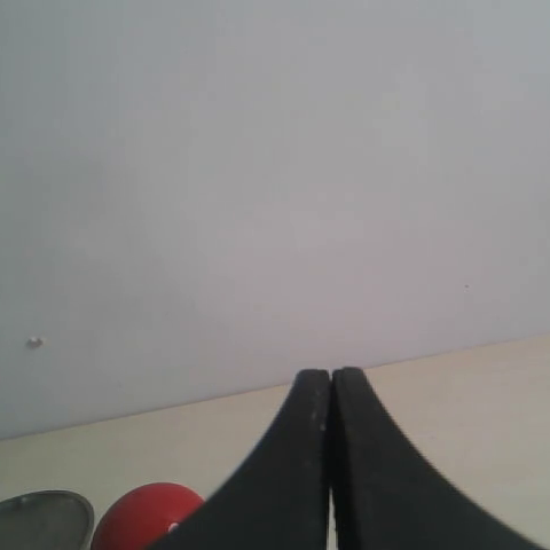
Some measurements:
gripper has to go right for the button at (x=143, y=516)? No.
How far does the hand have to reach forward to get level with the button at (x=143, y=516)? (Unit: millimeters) 219 mm.
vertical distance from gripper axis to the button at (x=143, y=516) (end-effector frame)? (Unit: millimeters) 246 mm down.
